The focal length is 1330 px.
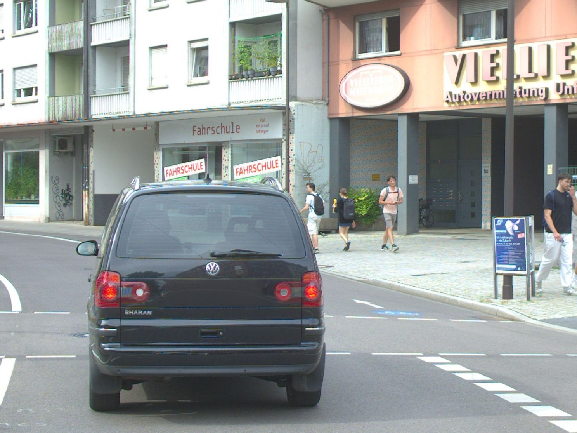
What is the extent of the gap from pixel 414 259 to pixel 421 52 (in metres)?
9.63

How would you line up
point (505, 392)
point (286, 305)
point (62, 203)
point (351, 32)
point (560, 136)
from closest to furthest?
point (286, 305), point (505, 392), point (560, 136), point (351, 32), point (62, 203)

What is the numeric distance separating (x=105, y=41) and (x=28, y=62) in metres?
6.45

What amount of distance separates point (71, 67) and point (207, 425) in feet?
148

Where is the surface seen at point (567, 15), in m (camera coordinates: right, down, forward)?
(7.17, -5.13, 34.07)

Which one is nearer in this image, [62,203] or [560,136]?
[560,136]

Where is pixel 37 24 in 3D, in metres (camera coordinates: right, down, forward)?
(-10.47, -7.94, 55.46)

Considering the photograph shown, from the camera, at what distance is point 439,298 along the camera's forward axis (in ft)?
72.8

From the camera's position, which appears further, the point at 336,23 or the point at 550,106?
the point at 336,23

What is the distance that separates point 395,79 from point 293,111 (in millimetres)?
3496

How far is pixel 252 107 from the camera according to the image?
141 ft

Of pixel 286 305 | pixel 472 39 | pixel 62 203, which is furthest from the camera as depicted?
pixel 62 203

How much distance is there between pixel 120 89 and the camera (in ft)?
167

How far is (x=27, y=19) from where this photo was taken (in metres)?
55.8

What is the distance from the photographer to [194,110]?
45530mm

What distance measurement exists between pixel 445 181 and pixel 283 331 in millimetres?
34699

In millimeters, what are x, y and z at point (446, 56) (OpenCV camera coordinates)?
(4481, -4478, 37546)

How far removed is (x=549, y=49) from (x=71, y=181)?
24689mm

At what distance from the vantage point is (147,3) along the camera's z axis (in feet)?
157

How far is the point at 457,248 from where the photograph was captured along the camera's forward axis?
33.4 metres

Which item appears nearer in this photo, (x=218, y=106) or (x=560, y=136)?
(x=560, y=136)

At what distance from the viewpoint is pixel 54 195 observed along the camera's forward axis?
53.7m

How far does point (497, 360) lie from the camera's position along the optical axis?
13.7 metres
